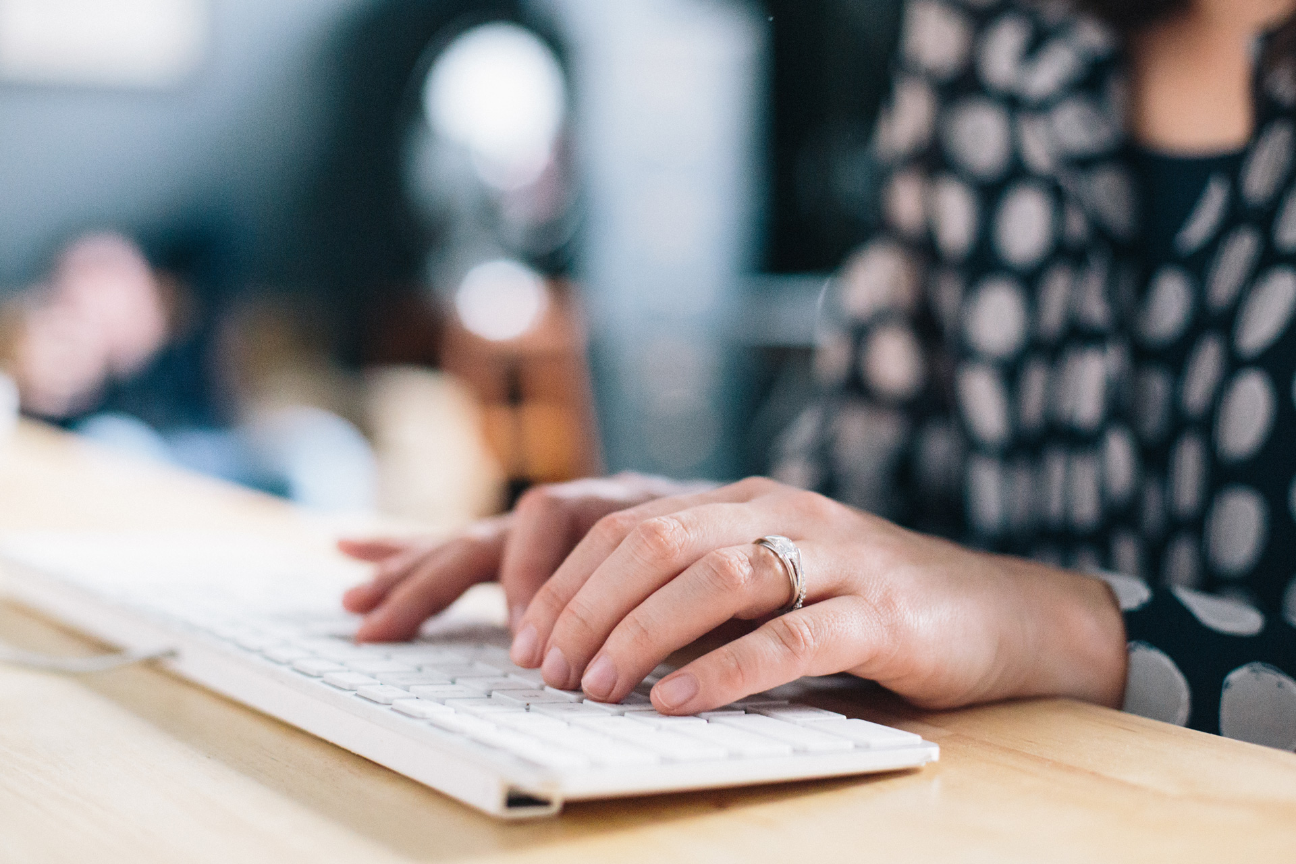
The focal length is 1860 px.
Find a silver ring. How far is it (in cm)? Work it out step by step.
Pixel: (790, 568)
Endpoints: (777, 534), (800, 607)
Size in pixels = √((800 - 777)² + (607 - 534)²) = 77 px
Actual size ≈ 1.8 cm
Distance = focal length × actual size / size in pixels = 1860 × 1.8 / 77 = 43.5 cm
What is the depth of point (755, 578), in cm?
42.7
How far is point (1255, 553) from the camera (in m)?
0.60
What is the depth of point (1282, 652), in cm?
48.5
